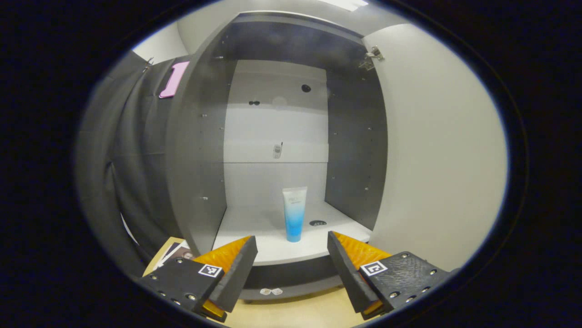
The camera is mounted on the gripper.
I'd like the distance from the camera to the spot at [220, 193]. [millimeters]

390mm.

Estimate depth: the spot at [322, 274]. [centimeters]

34.5cm.

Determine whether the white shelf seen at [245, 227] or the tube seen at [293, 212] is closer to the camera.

The tube.

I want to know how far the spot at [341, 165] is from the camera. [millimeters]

454mm.

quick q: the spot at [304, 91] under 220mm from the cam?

No.

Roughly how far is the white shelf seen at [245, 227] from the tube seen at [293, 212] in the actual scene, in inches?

6.4in.

